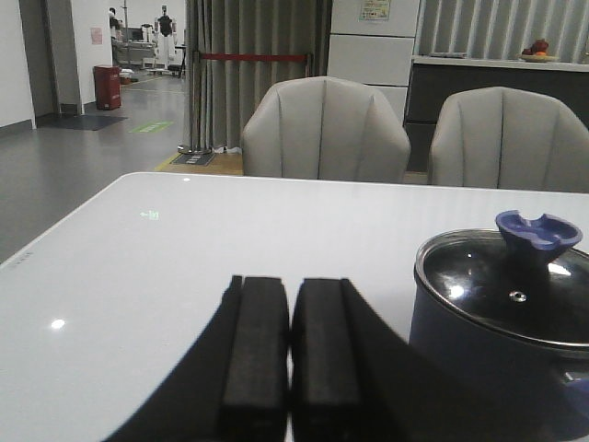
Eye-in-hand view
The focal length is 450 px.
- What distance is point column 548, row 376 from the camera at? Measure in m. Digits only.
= 0.293
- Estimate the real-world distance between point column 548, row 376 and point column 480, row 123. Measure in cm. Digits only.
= 114.5
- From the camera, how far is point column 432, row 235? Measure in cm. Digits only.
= 68.2
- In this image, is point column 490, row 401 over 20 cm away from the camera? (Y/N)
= N
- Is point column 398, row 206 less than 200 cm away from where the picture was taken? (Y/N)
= Y
